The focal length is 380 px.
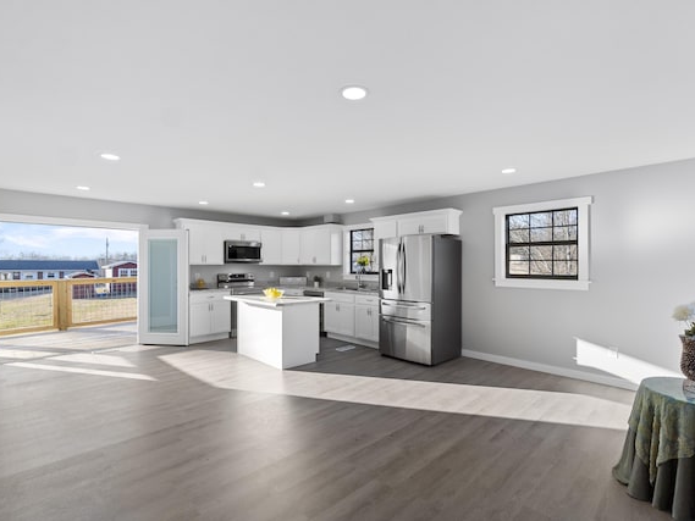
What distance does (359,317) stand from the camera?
6454 mm

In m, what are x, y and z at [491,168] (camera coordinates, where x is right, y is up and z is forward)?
(1.57, 1.00, 4.12)

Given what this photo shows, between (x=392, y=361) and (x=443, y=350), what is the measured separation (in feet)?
2.39

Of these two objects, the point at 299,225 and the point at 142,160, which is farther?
the point at 299,225

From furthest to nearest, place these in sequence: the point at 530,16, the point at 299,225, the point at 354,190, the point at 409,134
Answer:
the point at 299,225 > the point at 354,190 > the point at 409,134 > the point at 530,16

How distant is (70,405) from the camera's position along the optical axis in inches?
145

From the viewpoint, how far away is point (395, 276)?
216 inches

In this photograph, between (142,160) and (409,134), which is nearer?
(409,134)

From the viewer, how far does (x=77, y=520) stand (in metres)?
2.04

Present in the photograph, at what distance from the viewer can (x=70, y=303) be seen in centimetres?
796

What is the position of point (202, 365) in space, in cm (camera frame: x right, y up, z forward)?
(-194, -141, 514)

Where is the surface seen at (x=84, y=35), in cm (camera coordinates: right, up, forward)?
(-119, 102, 175)

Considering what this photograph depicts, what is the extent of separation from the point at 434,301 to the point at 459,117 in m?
2.89

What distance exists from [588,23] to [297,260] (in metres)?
6.82

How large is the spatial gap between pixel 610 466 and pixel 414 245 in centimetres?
325

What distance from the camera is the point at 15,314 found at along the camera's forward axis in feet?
24.3

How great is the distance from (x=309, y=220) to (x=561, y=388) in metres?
5.92

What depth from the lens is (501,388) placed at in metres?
4.13

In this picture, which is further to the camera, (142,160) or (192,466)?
(142,160)

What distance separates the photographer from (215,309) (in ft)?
22.7

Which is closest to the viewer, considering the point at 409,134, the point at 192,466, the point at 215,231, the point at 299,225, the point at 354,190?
the point at 192,466

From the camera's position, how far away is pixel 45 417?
3.41 metres

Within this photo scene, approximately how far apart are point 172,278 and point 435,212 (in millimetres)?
4588
